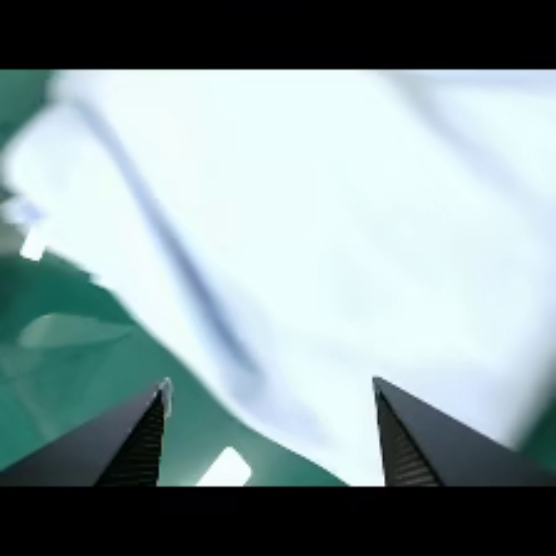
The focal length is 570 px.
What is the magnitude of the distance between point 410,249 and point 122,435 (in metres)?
0.18

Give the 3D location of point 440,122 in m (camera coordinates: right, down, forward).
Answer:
(0.086, -0.080, 0.245)

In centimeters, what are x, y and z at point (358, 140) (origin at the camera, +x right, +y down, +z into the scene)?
(5.5, -8.0, 26.9)

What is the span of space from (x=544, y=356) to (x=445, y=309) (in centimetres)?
4.3

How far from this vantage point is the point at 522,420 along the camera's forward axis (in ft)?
0.78

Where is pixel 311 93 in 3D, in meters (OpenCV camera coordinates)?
(0.035, -0.107, 0.282)

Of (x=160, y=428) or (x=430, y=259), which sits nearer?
(x=160, y=428)

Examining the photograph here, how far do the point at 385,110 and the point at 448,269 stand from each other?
3.07 inches

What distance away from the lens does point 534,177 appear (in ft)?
0.74

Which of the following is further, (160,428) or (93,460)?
(160,428)

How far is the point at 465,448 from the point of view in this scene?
4.60 inches

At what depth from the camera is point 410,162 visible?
0.26 m

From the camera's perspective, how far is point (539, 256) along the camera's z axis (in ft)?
0.75

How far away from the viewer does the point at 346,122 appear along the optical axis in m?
0.27

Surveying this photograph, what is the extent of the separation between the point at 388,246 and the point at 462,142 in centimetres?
5.4

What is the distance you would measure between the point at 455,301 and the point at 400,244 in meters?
0.04

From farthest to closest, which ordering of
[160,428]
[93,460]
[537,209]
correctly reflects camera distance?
[537,209] > [160,428] > [93,460]

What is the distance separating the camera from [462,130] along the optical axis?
240 mm

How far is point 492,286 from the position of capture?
0.24m

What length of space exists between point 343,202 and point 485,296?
7.9 centimetres

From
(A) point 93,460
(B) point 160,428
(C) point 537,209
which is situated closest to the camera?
(A) point 93,460

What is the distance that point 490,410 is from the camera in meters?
0.24
